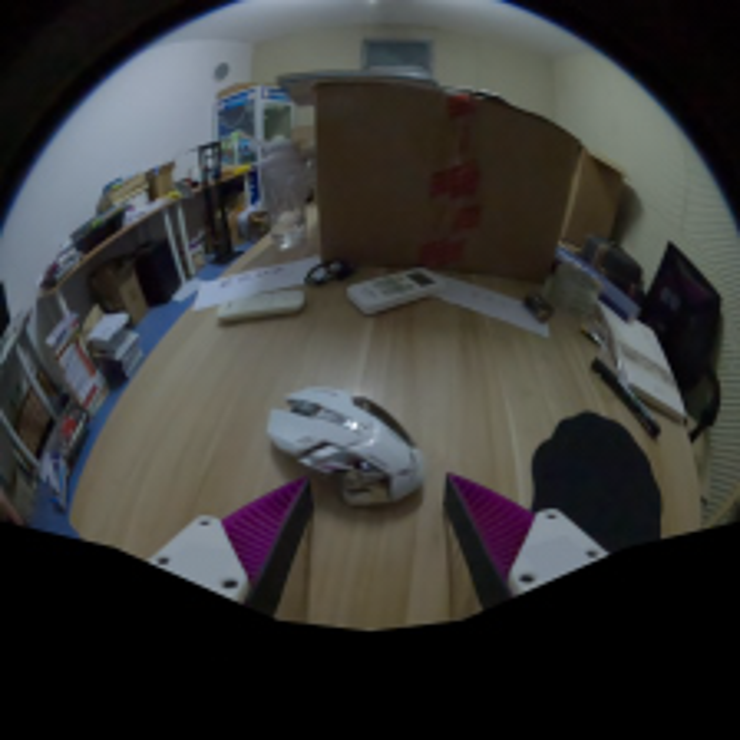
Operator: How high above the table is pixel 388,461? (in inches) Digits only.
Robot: 1.4
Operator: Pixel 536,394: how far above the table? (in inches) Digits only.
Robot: 0.0
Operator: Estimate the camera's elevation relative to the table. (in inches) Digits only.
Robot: 8.0
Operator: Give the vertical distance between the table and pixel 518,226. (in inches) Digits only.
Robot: 4.0
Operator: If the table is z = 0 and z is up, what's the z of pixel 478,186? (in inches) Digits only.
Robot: 6.1
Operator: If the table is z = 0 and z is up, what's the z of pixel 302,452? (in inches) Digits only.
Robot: 1.2
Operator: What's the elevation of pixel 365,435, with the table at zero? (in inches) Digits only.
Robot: 1.6
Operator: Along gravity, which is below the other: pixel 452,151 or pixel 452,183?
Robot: pixel 452,183
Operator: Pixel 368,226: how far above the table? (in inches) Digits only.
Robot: 2.8
